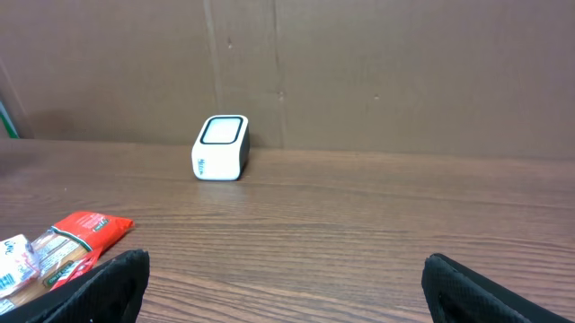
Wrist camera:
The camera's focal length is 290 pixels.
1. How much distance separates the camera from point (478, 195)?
approximately 45.2 centimeters
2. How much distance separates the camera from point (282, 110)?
approximately 62.5 centimeters
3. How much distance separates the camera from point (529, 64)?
approximately 48.5 centimeters
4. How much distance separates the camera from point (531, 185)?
approximately 46.8 centimeters
